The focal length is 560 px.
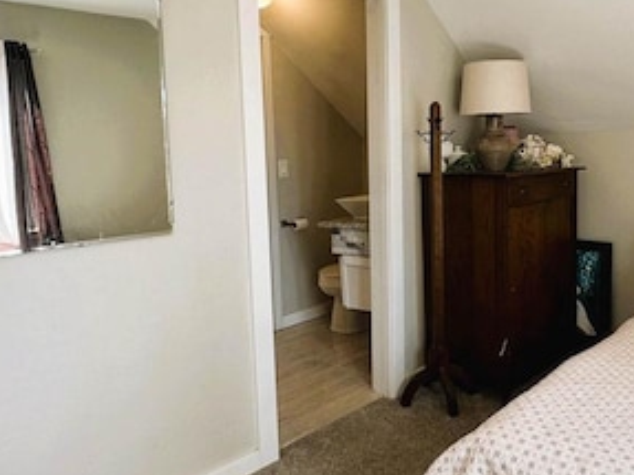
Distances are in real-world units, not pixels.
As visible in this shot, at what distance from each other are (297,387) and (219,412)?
36.6 inches

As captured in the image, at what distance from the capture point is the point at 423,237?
2.90 meters

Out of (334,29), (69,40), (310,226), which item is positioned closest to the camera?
(69,40)

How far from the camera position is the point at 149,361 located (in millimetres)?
2050

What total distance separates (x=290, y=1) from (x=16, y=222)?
7.76 feet

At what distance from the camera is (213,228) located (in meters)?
2.14

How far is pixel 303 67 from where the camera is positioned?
3998mm

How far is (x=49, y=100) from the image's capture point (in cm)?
178

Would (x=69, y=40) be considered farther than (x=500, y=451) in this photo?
Yes

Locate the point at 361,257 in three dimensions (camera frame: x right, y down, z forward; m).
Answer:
(0.31, 0.11, 3.51)

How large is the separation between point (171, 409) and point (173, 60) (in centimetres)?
120

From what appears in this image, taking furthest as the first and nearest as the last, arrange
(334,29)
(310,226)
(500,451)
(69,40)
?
(310,226)
(334,29)
(69,40)
(500,451)

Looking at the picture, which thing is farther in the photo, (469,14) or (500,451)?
(469,14)

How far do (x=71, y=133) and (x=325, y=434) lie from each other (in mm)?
1598

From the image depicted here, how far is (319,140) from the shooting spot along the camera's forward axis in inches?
168

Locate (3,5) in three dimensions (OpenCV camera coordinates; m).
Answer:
(-0.83, -0.64, 1.68)

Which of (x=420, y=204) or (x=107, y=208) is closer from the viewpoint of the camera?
(x=107, y=208)

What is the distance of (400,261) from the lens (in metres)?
2.80

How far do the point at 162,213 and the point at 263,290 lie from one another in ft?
1.67

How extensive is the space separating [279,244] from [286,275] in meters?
0.24

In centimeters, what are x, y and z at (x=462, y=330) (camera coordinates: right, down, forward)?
(75, 46, 275)

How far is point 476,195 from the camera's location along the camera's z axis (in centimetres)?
256

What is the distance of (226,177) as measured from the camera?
7.04 ft
